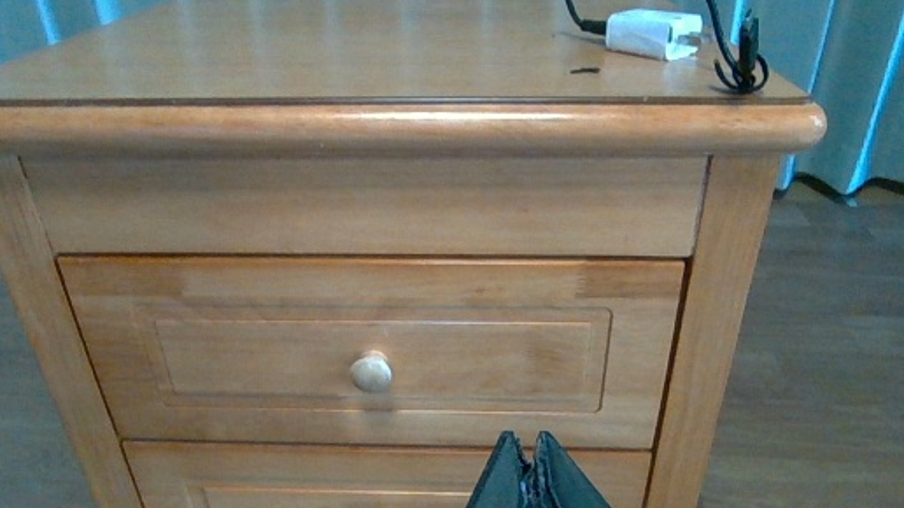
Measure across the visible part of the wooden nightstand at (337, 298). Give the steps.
Actual span ≈ 44.6 cm
Edges: (30, 338), (758, 245)
Apparent span = sqrt((758 - 30)^2 + (338 - 245)^2) = 734 px
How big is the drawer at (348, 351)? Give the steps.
Actual span ≈ 36.6 cm
Edges: (87, 350), (667, 354)
Apparent span = sqrt((667 - 87)^2 + (354 - 350)^2) = 580 px
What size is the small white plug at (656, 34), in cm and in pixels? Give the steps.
Actual span ≈ 5.7 cm
Edges: (606, 29), (700, 39)
Apparent span = sqrt((700 - 606)^2 + (39 - 29)^2) = 95 px
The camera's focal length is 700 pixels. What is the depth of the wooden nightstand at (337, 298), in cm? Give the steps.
Depth = focal length * actual span / apparent span = 700 * 44.6 / 734 = 42.5 cm
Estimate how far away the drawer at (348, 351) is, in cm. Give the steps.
Depth = focal length * actual span / apparent span = 700 * 36.6 / 580 = 44.2 cm
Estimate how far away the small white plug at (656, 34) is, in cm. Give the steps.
Depth = focal length * actual span / apparent span = 700 * 5.7 / 95 = 42.0 cm
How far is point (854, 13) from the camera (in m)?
1.280
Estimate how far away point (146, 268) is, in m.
0.412
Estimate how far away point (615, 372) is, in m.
0.437
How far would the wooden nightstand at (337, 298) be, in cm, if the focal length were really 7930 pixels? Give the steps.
Depth = focal length * actual span / apparent span = 7930 * 44.6 / 734 = 481.9 cm
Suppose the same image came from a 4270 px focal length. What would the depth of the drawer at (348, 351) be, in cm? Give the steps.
Depth = focal length * actual span / apparent span = 4270 * 36.6 / 580 = 269.5 cm
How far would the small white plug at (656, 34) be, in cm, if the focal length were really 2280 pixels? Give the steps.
Depth = focal length * actual span / apparent span = 2280 * 5.7 / 95 = 136.8 cm
